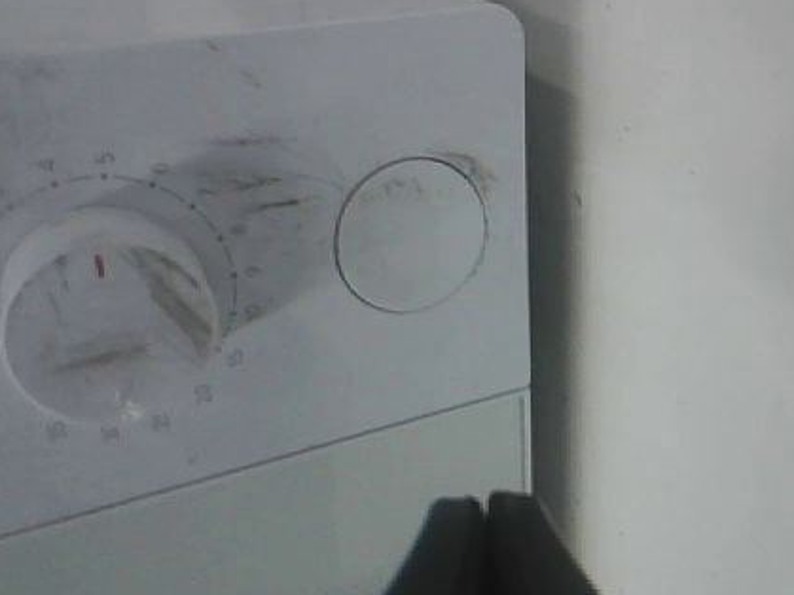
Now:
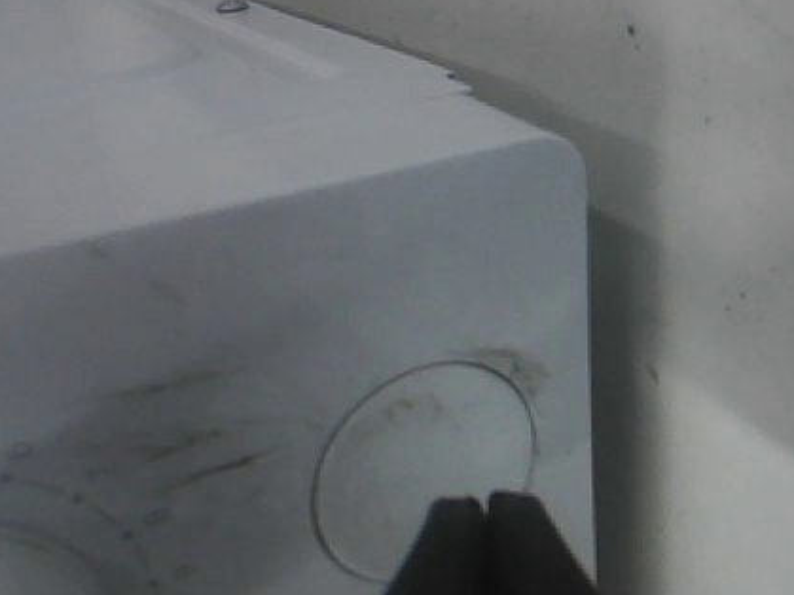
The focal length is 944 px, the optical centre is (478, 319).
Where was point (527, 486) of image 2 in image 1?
[481, 258]
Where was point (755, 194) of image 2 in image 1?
[633, 53]
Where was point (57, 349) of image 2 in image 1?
[188, 107]
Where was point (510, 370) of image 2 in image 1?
[470, 171]
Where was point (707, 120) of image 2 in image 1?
[608, 6]
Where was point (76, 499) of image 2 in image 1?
[192, 207]
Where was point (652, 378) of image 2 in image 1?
[575, 200]
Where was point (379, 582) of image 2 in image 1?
[378, 308]
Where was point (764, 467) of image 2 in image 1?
[636, 246]
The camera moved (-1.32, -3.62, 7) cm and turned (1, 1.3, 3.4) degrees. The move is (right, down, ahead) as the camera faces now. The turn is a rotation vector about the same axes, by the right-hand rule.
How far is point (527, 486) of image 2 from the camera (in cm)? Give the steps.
Match in image 1: (481, 258)
Lens distortion: small
With the camera's turn undone = (481, 258) rotated by (-1, -1.3, -3.4) degrees = (456, 275)
Disparity in y = 275 - 486 = -211 px
Pixels from centre = 275 - 319 = -44 px
Depth = (focal length * move down - pixels from centre * move ahead) / disparity = (944 * (-3.62) - (-44) * 7) / (-211) = (-3417.28 - (-308)) / (-211) = -3109.28 / (-211) = 14.7 cm
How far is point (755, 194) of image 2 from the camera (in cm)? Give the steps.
Match in image 1: (633, 53)
Lens distortion: small
With the camera's turn undone = (633, 53) rotated by (-1, -1.3, -3.4) degrees = (595, 64)
Disparity in x = 595 - 755 = -160 px
Pixels from centre = 595 - 478 = 117 px
Depth = (focal length * move right - pixels from centre * move ahead) / disparity = (944 * (-1.32) - 117 * 7) / (-160) = (-1246.08 - 819) / (-160) = -2065.08 / (-160) = 12.9 cm
